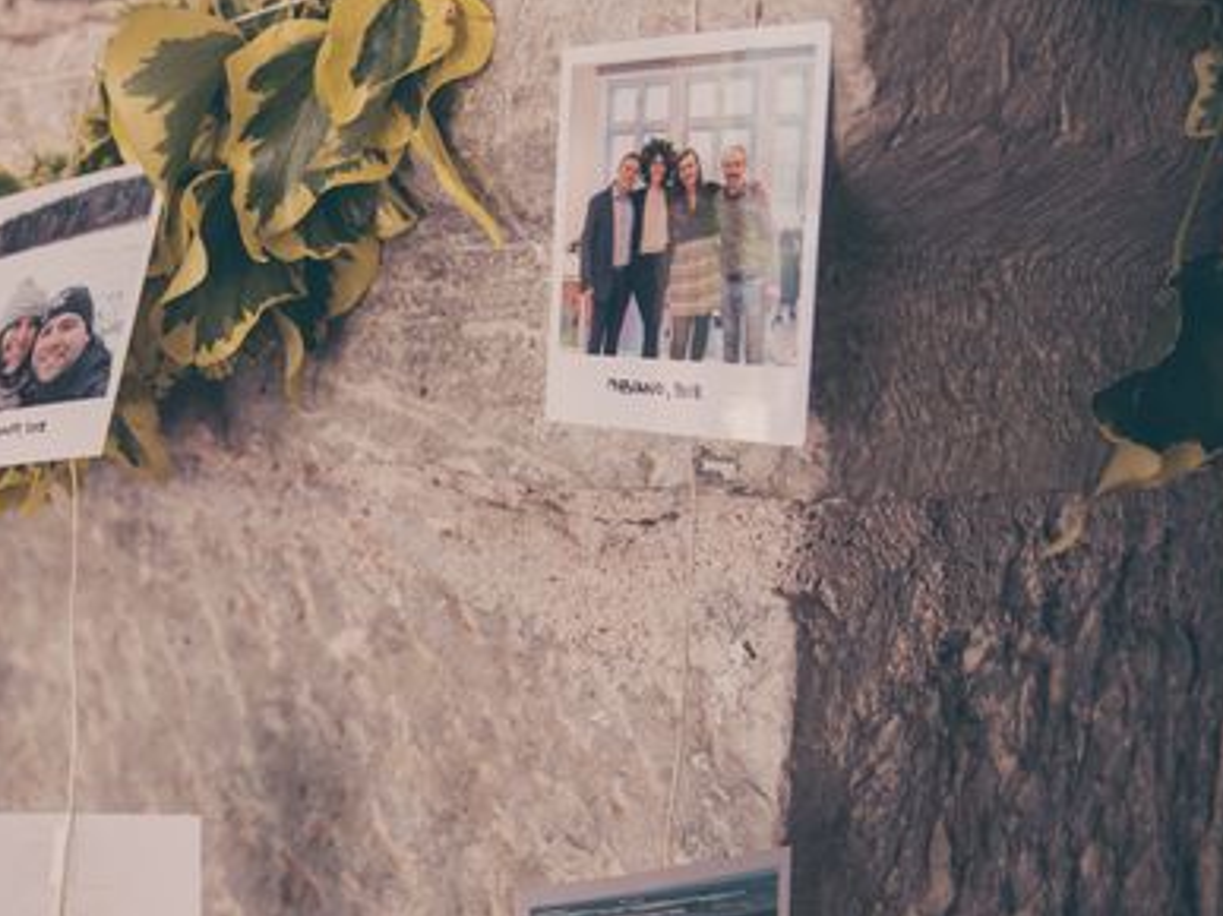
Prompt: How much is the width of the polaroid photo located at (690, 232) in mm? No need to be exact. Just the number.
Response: 68

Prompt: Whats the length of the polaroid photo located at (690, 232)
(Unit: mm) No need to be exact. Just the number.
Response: 104

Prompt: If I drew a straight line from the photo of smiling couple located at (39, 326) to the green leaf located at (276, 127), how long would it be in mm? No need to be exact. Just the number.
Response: 103

